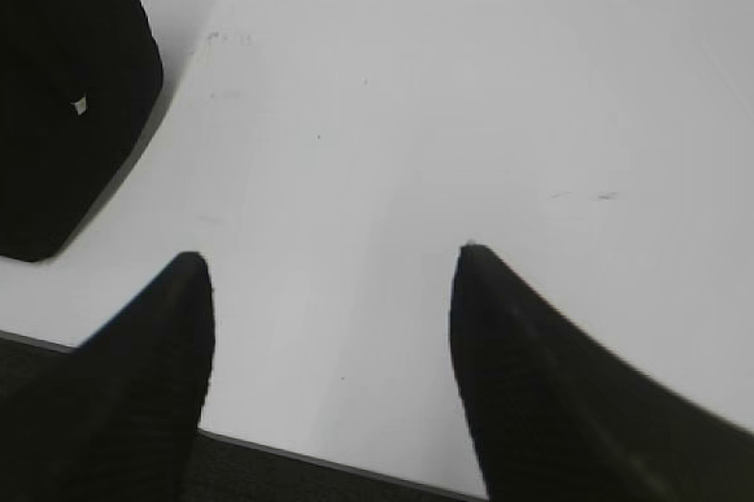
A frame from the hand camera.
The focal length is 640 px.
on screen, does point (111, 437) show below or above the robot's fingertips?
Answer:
below
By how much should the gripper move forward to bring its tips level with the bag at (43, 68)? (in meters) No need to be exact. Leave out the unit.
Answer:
0.22
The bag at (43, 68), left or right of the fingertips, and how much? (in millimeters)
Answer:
left: 144
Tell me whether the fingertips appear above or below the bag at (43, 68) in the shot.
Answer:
below
